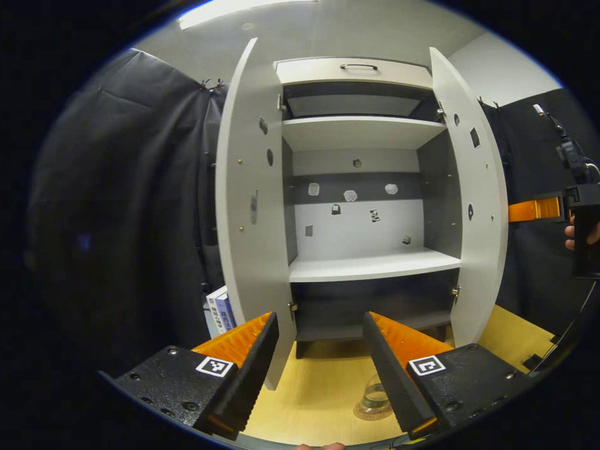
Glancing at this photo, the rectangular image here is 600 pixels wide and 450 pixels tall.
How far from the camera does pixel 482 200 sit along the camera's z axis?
0.296m

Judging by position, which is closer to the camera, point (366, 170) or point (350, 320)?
point (350, 320)

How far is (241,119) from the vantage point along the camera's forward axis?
235 millimetres

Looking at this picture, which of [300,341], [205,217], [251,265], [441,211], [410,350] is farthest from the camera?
[205,217]

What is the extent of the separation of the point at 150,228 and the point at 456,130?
3.233 ft

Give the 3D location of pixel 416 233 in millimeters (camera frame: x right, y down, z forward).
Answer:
(444, 36, 672)

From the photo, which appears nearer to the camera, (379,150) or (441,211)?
(441,211)

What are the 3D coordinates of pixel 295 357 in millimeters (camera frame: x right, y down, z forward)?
(-26, 476, 503)

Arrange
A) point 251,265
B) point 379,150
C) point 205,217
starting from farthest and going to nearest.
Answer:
point 205,217 > point 379,150 > point 251,265

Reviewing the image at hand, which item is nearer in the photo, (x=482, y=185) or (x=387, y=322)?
(x=387, y=322)

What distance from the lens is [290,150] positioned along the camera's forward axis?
2.178ft

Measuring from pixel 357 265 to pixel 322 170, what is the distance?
0.409 metres

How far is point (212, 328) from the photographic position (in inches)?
29.72

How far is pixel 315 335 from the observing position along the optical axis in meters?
0.463

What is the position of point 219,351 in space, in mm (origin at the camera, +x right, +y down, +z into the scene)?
(-47, 79, 83)

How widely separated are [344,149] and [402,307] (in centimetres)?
67.0

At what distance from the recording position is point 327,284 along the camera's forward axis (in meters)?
0.700

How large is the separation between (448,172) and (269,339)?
24.25 inches

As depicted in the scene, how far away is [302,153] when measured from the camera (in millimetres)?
711

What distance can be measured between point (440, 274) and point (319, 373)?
1.662 feet

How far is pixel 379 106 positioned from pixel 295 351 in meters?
0.986

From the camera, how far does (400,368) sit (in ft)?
0.195

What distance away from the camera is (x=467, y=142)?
0.310 metres
